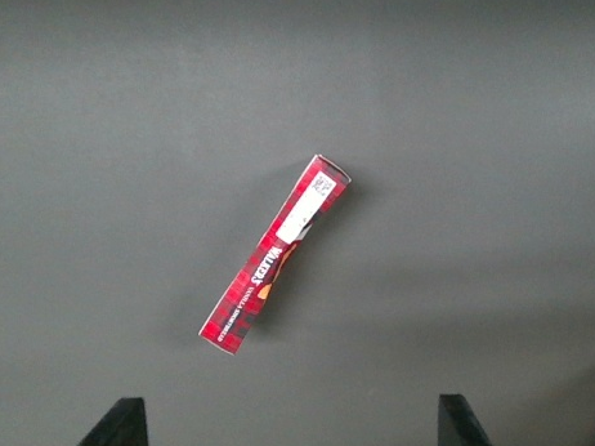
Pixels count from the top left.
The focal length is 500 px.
How far from the camera would you say the surface at column 376, row 252 is (millimeters)? Just the number.
554
Give the depth of the surface at column 329, row 7 relative to the camera. Measure in millimeters. Just the number.
526
What's the camera depth reading for the surface at column 341, row 63 (millimeters)? Just the number.
532
The surface at column 381, row 214 — depth (millimeters)? Just the number.
548
